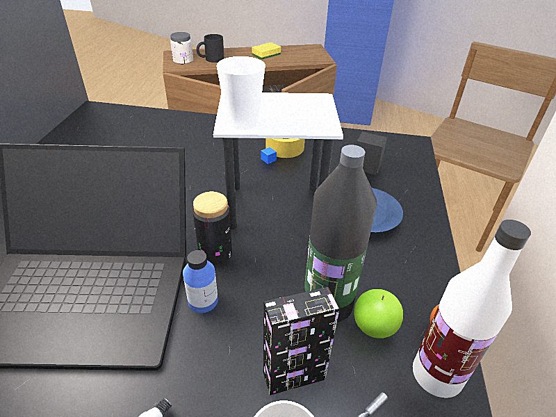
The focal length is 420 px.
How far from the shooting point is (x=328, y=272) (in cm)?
62.3

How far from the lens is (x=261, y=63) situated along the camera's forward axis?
2.274 ft

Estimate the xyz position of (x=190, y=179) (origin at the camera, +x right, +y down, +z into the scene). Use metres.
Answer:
(-0.210, -0.069, 0.998)

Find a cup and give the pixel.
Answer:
(241, 90)

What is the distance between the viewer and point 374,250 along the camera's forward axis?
83.4 centimetres

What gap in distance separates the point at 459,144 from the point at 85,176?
1766 millimetres

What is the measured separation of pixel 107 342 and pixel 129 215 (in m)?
0.232

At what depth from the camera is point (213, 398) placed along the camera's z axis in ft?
1.966

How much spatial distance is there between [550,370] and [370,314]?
2.045 ft

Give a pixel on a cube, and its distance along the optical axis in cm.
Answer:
(268, 155), 104.0 cm

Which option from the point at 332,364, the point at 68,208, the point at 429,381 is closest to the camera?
the point at 429,381

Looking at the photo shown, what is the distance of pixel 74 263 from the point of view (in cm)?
77.0

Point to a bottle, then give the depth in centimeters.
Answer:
(470,315), 49.4 centimeters

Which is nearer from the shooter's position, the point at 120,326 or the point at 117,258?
the point at 120,326

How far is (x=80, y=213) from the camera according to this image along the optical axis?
77.4 centimetres

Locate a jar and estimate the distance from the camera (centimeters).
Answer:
(213, 226), 72.5 centimeters

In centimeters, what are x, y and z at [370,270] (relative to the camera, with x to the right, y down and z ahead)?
(17.6, 11.8, 79.3)

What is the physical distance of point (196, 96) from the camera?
144.7cm

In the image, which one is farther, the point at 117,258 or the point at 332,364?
the point at 117,258

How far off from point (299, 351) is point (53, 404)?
0.358 metres

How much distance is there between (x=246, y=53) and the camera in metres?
1.618
